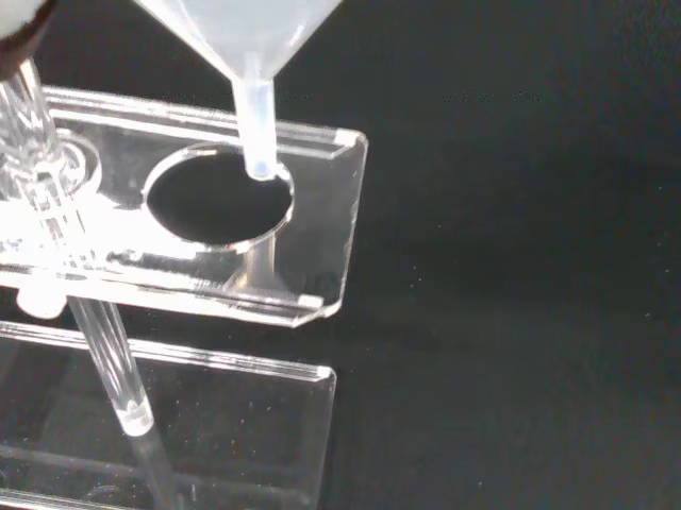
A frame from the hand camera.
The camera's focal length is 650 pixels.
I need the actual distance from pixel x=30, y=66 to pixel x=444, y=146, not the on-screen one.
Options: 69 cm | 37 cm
37 cm
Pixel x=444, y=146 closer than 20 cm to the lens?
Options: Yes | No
No
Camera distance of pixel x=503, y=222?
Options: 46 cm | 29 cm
46 cm
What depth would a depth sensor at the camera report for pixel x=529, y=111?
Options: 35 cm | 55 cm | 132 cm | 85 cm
55 cm
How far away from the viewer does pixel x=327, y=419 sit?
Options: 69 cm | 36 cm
36 cm
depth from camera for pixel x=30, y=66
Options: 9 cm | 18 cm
18 cm
